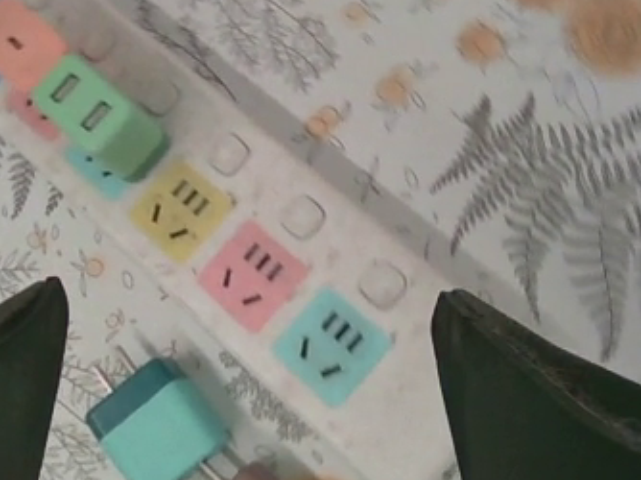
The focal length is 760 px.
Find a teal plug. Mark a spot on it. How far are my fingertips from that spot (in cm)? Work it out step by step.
Where the fingertips would meet: at (248, 303), depth ≈ 14.9 cm
Teal plug: at (96, 118), depth ≈ 28.4 cm
Ahead = object depth − fingertip depth = 28.4 − 14.9 = 13.5 cm
Right of the fingertips ≈ -5.9 cm
Down from the fingertips ≈ -5.2 cm
Straight-line distance = √(ahead² + right² + down²) = √(13.5² + (-5.9)² + (-5.2)²) = 15.6 cm
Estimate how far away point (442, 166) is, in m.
0.33
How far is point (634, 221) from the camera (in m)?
0.31
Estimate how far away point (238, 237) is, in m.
0.31
